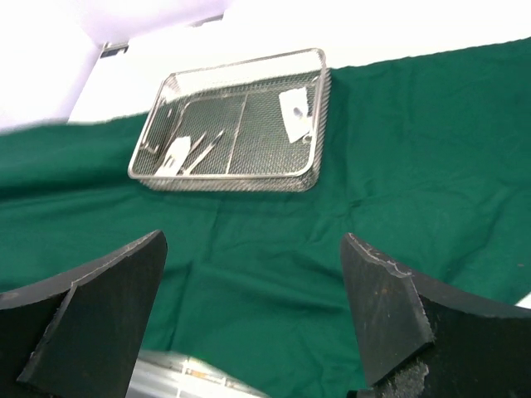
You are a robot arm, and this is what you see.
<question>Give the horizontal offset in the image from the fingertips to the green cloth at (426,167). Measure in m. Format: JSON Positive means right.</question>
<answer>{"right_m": 0.235}</answer>
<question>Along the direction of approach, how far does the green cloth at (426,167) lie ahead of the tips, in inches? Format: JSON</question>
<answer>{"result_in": 9.9}</answer>
